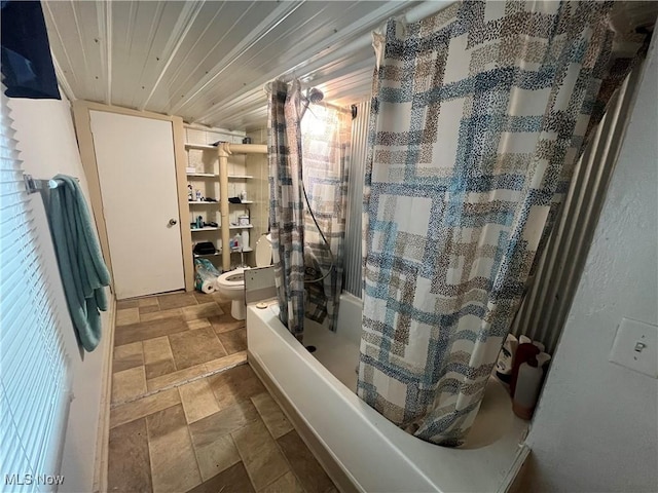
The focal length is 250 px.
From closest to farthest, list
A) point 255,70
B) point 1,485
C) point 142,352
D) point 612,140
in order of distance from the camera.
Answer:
point 1,485 < point 612,140 < point 255,70 < point 142,352

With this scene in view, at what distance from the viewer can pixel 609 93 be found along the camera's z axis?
0.81m

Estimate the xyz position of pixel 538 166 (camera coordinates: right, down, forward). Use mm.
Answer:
(587, -223, 704)

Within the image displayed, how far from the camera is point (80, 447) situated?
3.34 ft

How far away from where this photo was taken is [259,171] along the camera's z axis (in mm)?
3395

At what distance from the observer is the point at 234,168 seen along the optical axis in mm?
3584

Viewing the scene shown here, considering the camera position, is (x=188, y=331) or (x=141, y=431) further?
(x=188, y=331)

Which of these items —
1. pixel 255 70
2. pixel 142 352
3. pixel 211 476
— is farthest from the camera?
pixel 142 352

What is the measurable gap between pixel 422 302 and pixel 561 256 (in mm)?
691

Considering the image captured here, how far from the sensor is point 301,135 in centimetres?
172

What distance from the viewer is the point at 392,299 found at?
3.40 ft

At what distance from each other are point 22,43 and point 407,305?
137 centimetres

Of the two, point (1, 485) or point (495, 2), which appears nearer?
point (1, 485)

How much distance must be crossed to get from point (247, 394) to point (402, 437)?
1169 millimetres

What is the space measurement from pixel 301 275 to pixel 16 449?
139cm

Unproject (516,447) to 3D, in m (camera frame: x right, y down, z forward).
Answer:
(0.71, 0.77, 0.96)

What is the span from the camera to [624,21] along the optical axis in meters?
0.70

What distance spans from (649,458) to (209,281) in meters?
3.45

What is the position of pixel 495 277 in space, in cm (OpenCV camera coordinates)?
(56, 11, 85)

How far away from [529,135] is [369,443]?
1.29m

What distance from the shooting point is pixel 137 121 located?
261 centimetres

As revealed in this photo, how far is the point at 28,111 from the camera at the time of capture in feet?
3.26

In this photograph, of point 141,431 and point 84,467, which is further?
point 141,431
